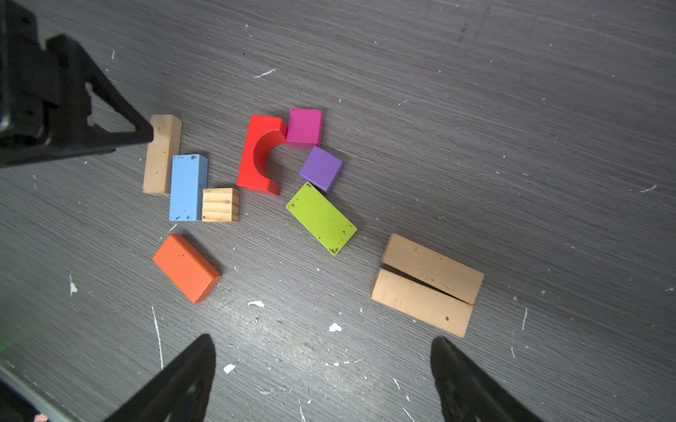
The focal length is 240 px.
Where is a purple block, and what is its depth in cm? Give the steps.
Pixel: (322, 167)
Edge pixels: (306, 160), (337, 178)
Span in pixels = √((337 - 306)² + (178 - 160)²) = 36 px
Actual span ≈ 3.1 cm
Depth = focal length × actual span / span in pixels = 240 × 3.1 / 36 = 20.7 cm
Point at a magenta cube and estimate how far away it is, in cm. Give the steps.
Pixel: (306, 120)
Edge pixels: (303, 147), (306, 109)
Span in pixels = √((306 - 303)² + (147 - 109)²) = 38 px
Actual span ≈ 3.3 cm
Depth = focal length × actual span / span in pixels = 240 × 3.3 / 38 = 20.8 cm
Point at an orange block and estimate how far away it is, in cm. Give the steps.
Pixel: (193, 274)
Edge pixels: (163, 244), (210, 292)
Span in pixels = √((210 - 163)² + (292 - 244)²) = 67 px
Actual span ≈ 6.2 cm
Depth = focal length × actual span / span in pixels = 240 × 6.2 / 67 = 22.2 cm
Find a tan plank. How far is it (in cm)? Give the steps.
Pixel: (449, 276)
Edge pixels: (426, 283), (439, 253)
Span in pixels = √((439 - 426)² + (283 - 253)²) = 33 px
Actual span ≈ 2.5 cm
Depth = focal length × actual span / span in pixels = 240 × 2.5 / 33 = 18.2 cm
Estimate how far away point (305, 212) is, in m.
0.207
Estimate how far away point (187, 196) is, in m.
0.225
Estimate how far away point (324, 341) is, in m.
0.209
